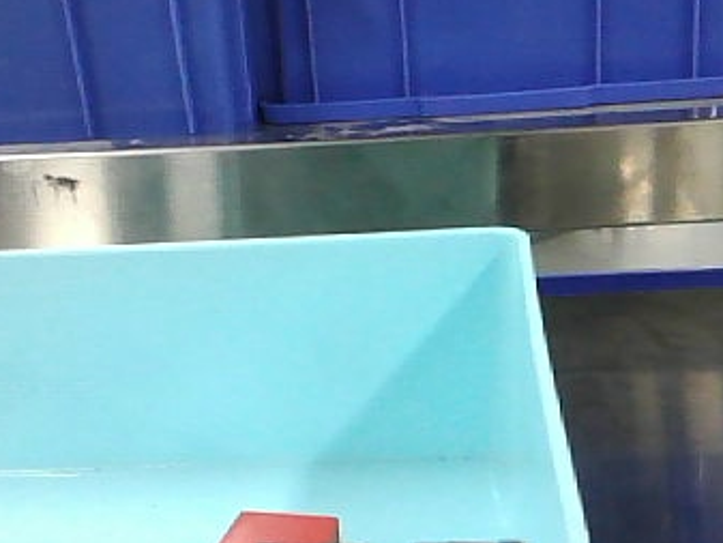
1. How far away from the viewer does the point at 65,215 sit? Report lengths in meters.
0.630 m
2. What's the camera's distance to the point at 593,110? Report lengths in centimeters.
73.3 cm
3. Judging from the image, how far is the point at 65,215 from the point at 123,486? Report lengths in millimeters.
232 mm
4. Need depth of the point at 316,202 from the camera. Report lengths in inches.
24.1 in
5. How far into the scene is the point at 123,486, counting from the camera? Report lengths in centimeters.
44.8 cm
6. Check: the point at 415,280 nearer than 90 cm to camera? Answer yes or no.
Yes
